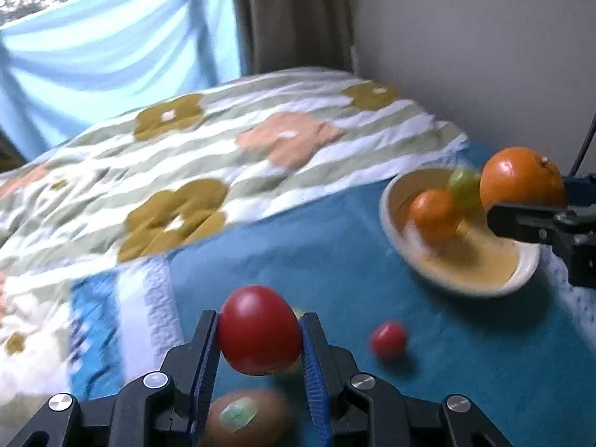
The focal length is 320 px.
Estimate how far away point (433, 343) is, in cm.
25.0
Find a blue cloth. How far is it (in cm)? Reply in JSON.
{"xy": [156, 36], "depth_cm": 119.4}
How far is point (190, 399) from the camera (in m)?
0.07
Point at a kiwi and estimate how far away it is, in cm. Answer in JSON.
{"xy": [243, 420], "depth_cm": 19.8}
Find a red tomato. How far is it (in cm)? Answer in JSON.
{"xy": [260, 338], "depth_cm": 10.5}
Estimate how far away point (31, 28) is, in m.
0.90
